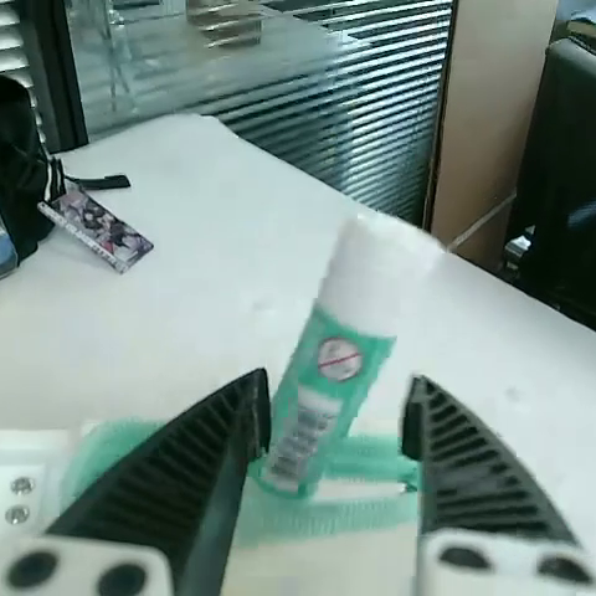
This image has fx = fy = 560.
Measure longest side of the small card.
A: 1.9 in
B: 3.8 in
B

